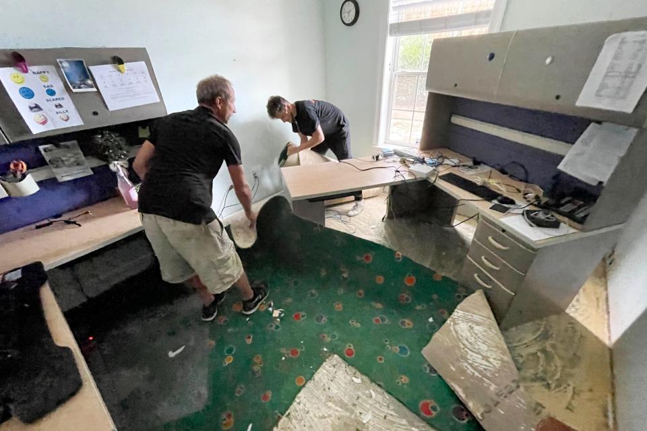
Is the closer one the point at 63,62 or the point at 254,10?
the point at 63,62

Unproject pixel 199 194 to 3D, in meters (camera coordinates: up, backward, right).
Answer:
(0.11, -1.29, -0.63)

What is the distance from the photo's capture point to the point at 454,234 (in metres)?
2.49

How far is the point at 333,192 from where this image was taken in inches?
71.3

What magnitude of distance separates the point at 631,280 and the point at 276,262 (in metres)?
2.33

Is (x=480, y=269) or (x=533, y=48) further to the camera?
(x=480, y=269)

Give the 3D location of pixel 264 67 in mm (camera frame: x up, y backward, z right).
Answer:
(1487, -2570, -593)

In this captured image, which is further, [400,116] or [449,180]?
[400,116]

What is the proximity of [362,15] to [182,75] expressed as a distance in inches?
77.4

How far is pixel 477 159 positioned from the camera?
7.05 ft

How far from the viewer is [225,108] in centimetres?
134

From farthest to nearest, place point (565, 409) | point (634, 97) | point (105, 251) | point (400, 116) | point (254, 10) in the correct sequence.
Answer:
point (400, 116) → point (254, 10) → point (105, 251) → point (565, 409) → point (634, 97)

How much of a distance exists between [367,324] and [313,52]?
2995 millimetres

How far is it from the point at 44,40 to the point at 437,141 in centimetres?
281

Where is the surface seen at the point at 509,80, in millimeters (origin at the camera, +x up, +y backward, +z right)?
(748, -1416, 1032)

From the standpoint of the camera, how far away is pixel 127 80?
60.7 inches

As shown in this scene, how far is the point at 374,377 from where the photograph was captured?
138 centimetres

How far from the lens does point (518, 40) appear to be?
135cm

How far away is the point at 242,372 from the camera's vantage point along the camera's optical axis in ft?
4.71

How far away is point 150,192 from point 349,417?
1.47 metres

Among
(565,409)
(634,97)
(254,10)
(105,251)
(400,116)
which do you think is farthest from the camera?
(400,116)

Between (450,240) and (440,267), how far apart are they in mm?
428

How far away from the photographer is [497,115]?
190 centimetres
